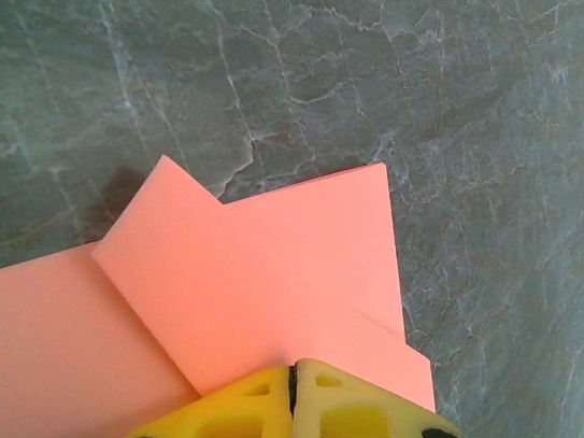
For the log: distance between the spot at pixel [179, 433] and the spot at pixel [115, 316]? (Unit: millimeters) Roughly 21 millimeters.
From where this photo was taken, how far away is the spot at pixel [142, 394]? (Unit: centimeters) Roughly 7.2 centimeters.
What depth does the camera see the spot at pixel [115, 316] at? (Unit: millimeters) Roughly 69 millimeters.
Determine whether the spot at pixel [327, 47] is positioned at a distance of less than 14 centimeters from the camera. Yes.
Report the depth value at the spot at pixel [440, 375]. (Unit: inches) Roughly 5.7 inches.
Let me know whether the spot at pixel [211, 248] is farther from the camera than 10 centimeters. No.
